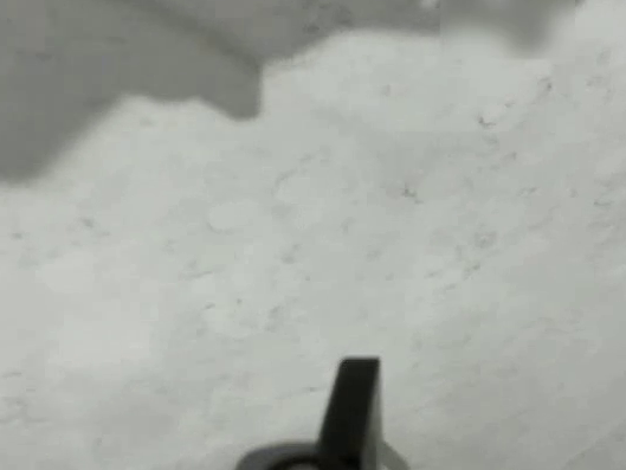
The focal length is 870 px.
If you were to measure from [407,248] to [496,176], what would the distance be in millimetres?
48

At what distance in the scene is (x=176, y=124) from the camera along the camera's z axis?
0.26 m

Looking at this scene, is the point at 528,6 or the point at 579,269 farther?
the point at 579,269

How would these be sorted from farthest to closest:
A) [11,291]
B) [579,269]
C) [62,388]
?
[579,269] → [62,388] → [11,291]

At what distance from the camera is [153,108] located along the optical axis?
10.07 inches

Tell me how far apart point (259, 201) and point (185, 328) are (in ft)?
0.24

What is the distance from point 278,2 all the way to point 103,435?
226 millimetres

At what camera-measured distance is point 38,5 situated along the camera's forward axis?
22.0 centimetres

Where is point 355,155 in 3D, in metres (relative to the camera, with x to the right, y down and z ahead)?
(0.015, -0.027, 0.303)

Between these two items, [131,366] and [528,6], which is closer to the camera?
[528,6]

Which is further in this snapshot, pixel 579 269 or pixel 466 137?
pixel 579 269

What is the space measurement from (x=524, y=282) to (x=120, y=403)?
0.657 feet

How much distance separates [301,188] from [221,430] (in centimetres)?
17.4

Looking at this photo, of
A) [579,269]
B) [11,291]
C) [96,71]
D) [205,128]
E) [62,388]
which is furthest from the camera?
[579,269]

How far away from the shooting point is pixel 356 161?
0.31 meters

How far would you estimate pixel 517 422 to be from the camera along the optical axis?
606mm

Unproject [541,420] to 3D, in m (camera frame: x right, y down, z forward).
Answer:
(0.169, 0.138, 0.622)

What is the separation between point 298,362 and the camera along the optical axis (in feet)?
1.34

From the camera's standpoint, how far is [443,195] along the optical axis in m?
0.34

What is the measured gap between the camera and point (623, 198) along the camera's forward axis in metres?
0.40

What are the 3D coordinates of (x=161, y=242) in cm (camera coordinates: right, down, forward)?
(-4.9, 0.3, 30.2)

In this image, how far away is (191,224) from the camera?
30.1 centimetres

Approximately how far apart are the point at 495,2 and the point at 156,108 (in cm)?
10.7
